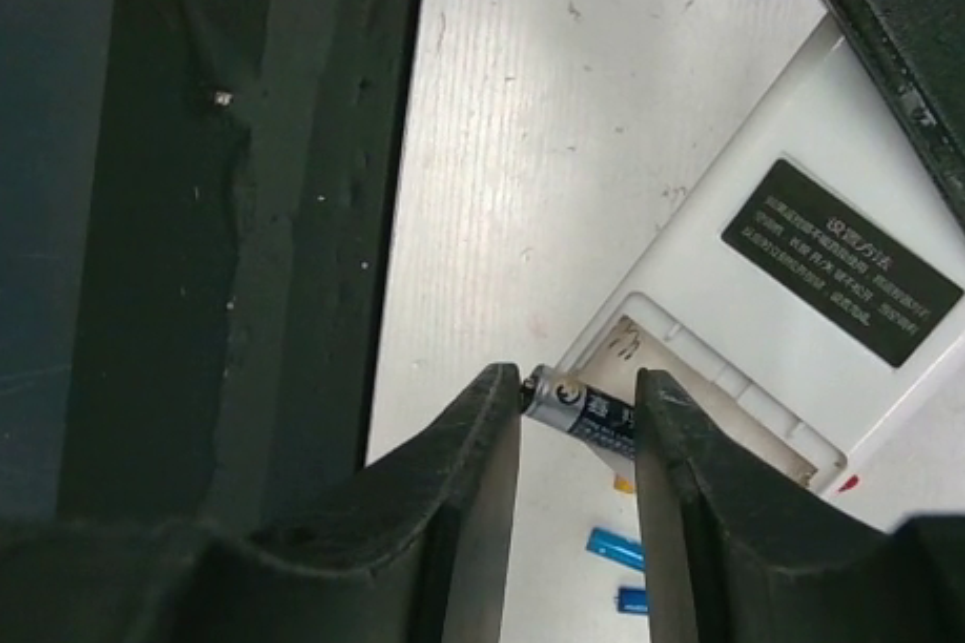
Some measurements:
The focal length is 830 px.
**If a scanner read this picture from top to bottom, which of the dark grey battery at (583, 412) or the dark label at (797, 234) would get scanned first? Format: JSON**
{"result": "the dark label"}

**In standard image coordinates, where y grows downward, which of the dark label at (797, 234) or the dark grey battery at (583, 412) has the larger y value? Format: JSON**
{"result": "the dark grey battery"}

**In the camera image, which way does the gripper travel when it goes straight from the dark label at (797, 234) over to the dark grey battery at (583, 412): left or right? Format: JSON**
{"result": "left"}

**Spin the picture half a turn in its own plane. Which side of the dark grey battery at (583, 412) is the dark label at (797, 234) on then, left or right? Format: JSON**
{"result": "left"}

